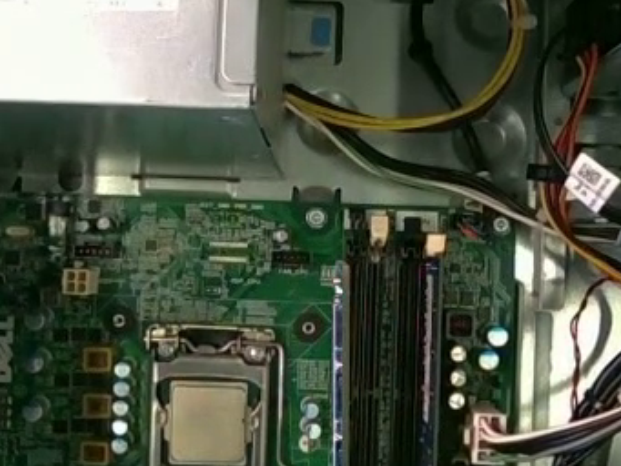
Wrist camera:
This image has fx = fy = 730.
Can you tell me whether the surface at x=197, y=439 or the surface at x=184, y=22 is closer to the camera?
the surface at x=184, y=22
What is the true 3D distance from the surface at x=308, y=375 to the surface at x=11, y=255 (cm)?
about 12.7 cm
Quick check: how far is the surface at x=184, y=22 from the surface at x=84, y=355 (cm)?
about 16.9 cm
